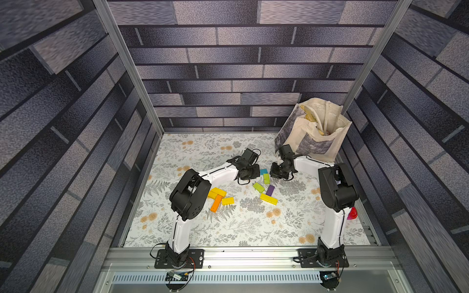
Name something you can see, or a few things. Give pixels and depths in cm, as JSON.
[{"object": "cream canvas tote bag", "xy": [311, 128], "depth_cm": 88.9}, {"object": "small yellow block", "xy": [230, 200], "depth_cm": 92.1}, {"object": "aluminium front rail", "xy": [256, 257], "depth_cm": 77.4}, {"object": "orange block", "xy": [214, 208], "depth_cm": 89.0}, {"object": "pink plastic bowl", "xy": [353, 214], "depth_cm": 77.2}]
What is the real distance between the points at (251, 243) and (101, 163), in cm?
72.1
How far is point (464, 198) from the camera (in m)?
0.527
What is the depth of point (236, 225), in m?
0.847
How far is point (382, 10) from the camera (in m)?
0.741
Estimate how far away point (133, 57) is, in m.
0.877
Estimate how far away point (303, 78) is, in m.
0.973
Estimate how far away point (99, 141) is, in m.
0.708
